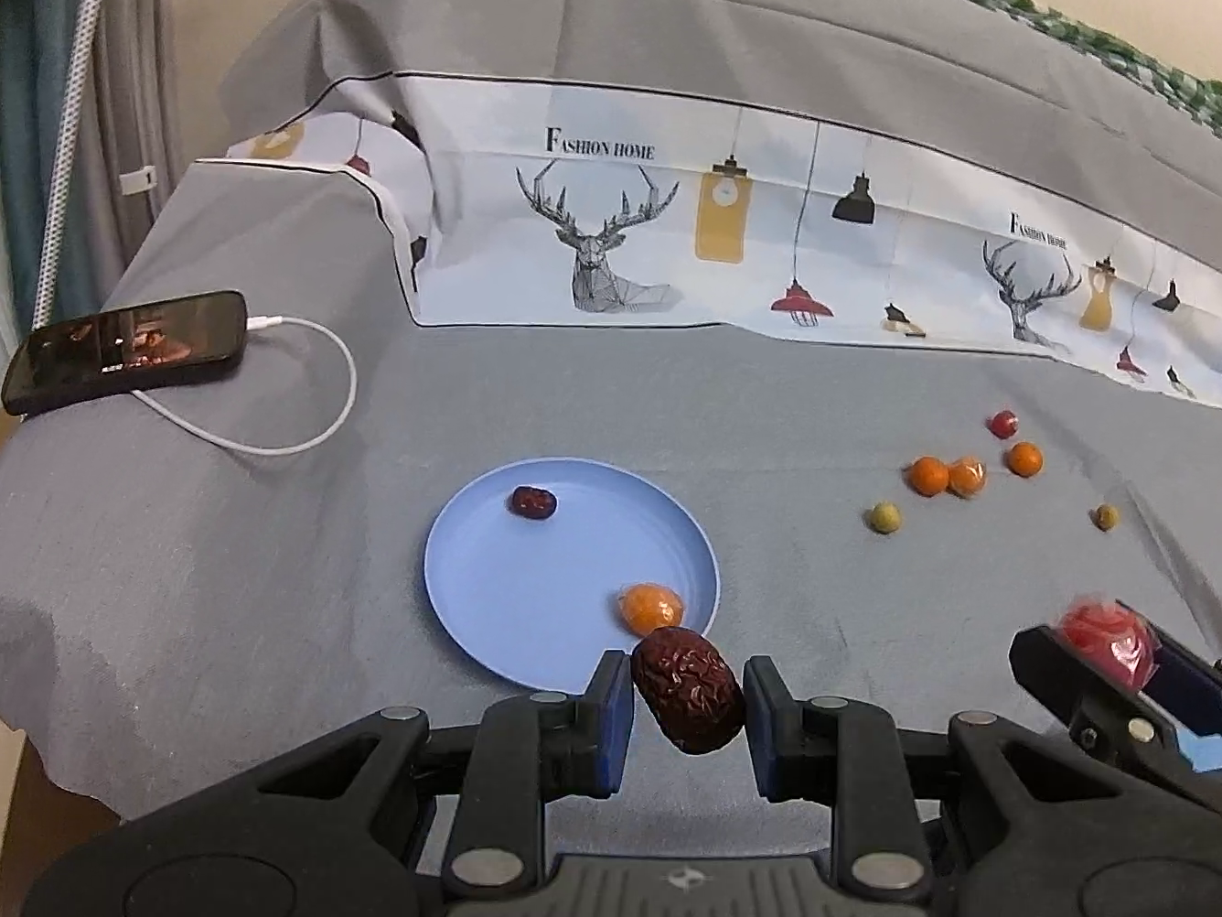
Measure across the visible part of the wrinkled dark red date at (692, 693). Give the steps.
Real span ≈ 2.8 cm
Opposite edges: (656, 629), (723, 747)
Apparent span = √((723 − 656)² + (747 − 629)²) = 136 px
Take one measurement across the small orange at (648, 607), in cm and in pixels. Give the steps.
Real span ≈ 4.1 cm
Opposite edges: (619, 617), (680, 597)
Apparent span = √((680 − 619)² + (617 − 597)²) = 64 px
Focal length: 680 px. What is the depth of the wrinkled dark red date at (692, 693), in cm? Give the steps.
Depth = focal length × real span / apparent span = 680 × 2.8 / 136 = 14.0 cm
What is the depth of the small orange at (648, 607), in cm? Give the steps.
Depth = focal length × real span / apparent span = 680 × 4.1 / 64 = 43.6 cm
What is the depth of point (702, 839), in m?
0.356
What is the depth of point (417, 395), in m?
0.541
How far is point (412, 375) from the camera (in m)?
0.555
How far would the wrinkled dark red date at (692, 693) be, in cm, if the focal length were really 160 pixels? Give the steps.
Depth = focal length × real span / apparent span = 160 × 2.8 / 136 = 3.3 cm
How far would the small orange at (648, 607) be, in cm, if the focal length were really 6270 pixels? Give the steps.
Depth = focal length × real span / apparent span = 6270 × 4.1 / 64 = 401.7 cm
